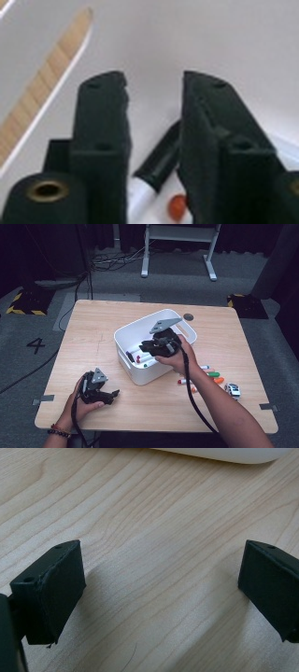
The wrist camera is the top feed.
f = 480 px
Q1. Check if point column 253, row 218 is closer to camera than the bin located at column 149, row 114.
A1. yes

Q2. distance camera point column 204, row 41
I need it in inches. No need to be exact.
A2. 10 inches, roughly.

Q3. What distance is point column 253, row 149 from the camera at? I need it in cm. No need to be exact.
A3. Looks like 8 centimeters.

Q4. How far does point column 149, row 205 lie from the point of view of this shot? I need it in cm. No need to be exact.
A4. That's 25 centimeters.

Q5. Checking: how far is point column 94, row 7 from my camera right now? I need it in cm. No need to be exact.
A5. Around 19 centimeters.

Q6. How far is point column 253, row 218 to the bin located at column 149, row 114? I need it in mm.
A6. 202 millimeters or so.

